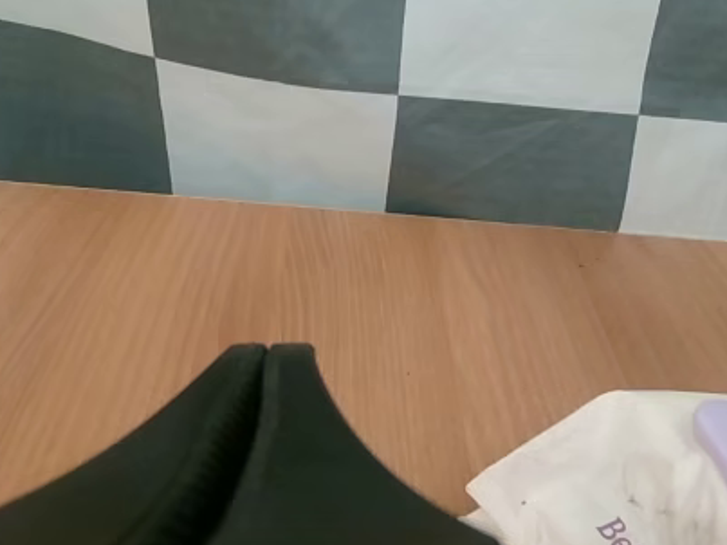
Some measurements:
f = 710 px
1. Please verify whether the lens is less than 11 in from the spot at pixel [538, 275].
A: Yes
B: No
B
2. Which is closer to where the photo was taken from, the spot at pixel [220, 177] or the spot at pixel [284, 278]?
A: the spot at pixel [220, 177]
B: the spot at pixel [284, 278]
B
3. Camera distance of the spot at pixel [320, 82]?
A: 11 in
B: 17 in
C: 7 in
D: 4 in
B
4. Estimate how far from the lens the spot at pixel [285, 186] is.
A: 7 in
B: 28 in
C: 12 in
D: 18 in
D
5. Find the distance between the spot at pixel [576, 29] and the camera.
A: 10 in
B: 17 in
B
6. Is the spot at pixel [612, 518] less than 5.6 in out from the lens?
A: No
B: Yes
A
